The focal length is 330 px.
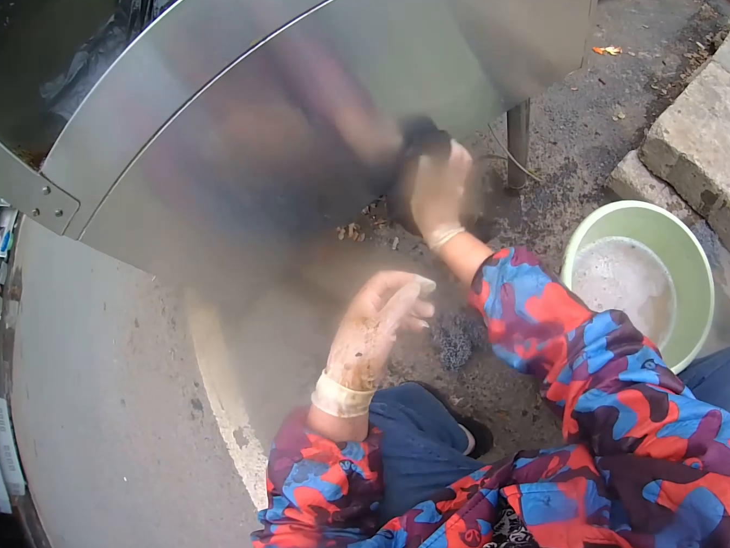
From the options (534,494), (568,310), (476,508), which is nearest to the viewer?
(534,494)

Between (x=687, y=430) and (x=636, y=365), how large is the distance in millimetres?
92

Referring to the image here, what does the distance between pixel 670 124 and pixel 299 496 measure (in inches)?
39.15

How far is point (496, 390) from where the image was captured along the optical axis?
72.3 cm

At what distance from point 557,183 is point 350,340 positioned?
80.1 cm

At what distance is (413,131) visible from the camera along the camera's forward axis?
1.401ft

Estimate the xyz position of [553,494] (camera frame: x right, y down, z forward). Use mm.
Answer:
(109, 141, 148)

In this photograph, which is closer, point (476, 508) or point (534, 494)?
point (534, 494)

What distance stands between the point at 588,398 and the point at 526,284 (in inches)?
5.96

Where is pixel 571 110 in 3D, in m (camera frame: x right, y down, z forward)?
(0.654, -0.536, 0.834)

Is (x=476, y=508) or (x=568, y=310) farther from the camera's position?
(x=568, y=310)

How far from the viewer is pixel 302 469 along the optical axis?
29.6 cm

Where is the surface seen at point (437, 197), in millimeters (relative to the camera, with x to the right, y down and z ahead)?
(90, -96, 406)

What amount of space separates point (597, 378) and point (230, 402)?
1.079 m

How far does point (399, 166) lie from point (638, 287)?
21.23 inches

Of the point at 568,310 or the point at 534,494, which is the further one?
the point at 568,310

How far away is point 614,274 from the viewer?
53.0cm

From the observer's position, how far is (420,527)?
0.240 m

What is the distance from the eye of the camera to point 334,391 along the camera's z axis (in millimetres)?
292

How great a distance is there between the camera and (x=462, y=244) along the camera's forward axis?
15.37 inches

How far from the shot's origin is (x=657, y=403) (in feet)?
0.494

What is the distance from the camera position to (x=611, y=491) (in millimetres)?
136

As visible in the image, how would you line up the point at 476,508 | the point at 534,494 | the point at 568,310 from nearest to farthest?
the point at 534,494, the point at 476,508, the point at 568,310
